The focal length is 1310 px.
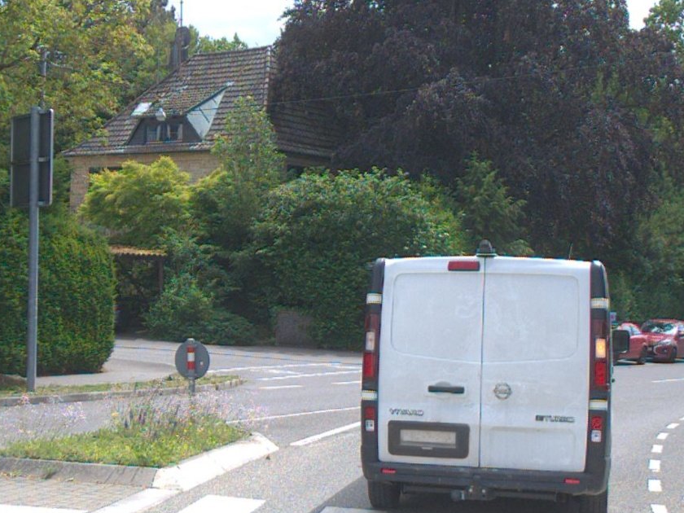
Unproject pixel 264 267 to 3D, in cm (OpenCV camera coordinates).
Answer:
(-264, 36, 4441)

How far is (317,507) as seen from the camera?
1024 cm

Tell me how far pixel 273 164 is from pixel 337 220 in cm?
464

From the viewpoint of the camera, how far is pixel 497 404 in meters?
9.48

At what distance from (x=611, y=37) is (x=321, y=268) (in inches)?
596

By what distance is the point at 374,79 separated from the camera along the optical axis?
5234cm

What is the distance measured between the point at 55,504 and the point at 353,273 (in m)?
33.3

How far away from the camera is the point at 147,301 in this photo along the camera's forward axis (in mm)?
46980

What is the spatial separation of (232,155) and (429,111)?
23.1 feet

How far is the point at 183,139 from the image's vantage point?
55400mm

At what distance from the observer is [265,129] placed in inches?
1839

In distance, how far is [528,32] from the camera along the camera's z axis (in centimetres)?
5709

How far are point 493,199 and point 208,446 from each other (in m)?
34.6

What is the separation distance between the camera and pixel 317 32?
175 ft

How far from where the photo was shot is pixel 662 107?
56.6 metres

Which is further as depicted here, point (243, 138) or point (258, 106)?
point (258, 106)

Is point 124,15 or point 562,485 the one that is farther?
point 124,15

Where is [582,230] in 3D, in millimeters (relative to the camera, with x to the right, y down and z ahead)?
(9001, -942, 50652)

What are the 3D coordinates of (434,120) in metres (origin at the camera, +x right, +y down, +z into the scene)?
(3.19, -4.50, 46.64)

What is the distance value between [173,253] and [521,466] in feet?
114

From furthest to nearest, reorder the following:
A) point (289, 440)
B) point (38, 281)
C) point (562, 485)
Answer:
point (38, 281) → point (289, 440) → point (562, 485)

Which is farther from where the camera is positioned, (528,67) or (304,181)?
(528,67)

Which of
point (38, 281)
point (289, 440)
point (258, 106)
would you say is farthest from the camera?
point (258, 106)
